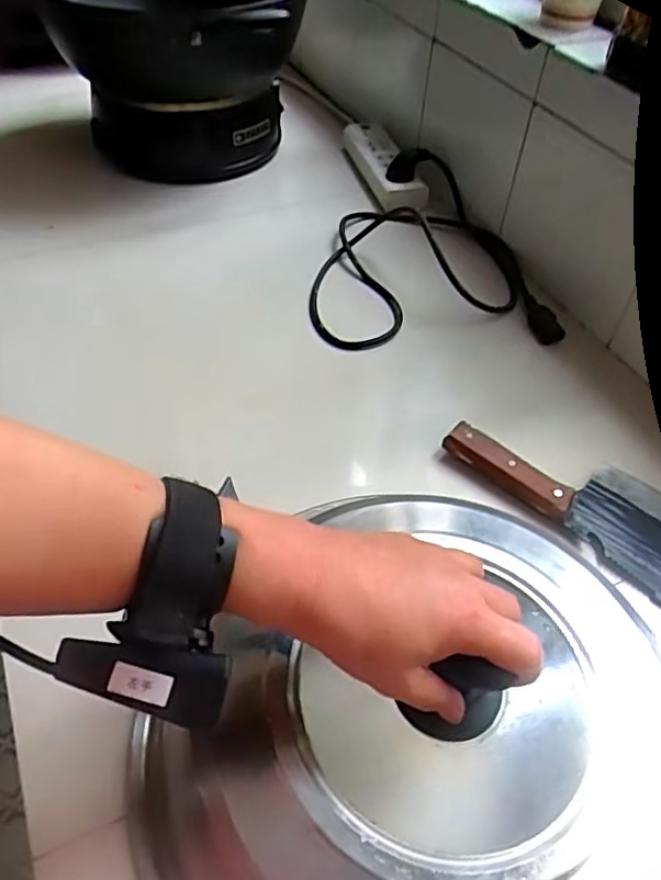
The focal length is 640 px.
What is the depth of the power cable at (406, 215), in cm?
75.3
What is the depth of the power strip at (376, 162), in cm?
89.3
